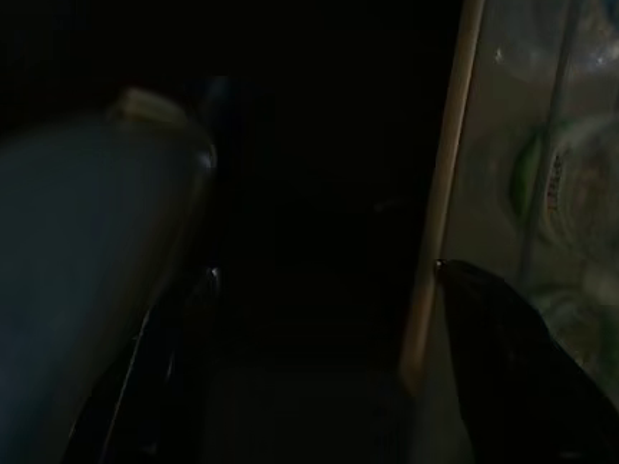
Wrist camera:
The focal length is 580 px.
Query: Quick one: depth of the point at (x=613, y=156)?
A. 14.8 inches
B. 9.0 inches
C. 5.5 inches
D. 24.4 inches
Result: B
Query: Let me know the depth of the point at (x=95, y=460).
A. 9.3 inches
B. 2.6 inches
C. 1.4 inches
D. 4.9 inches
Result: B
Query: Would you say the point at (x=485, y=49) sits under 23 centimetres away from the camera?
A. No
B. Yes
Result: A
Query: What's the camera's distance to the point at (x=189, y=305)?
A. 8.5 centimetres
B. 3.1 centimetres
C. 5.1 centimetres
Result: A
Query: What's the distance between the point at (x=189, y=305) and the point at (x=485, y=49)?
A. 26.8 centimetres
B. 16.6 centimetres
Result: A
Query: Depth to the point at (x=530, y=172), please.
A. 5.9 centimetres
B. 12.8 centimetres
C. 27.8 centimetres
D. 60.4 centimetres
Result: C
